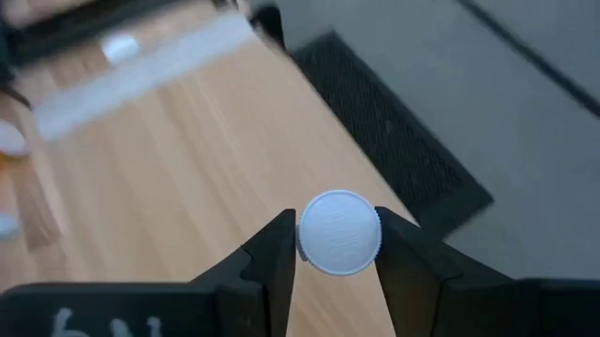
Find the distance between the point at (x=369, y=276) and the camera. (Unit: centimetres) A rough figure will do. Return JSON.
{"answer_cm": 19}
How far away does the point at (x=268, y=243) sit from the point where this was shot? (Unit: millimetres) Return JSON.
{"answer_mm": 76}
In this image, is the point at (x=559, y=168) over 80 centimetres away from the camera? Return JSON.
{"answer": true}
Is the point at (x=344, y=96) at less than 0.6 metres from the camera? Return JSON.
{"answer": false}
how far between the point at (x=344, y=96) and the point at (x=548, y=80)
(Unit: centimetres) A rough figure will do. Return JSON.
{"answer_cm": 87}
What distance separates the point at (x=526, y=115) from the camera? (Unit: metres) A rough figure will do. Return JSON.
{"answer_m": 1.17}
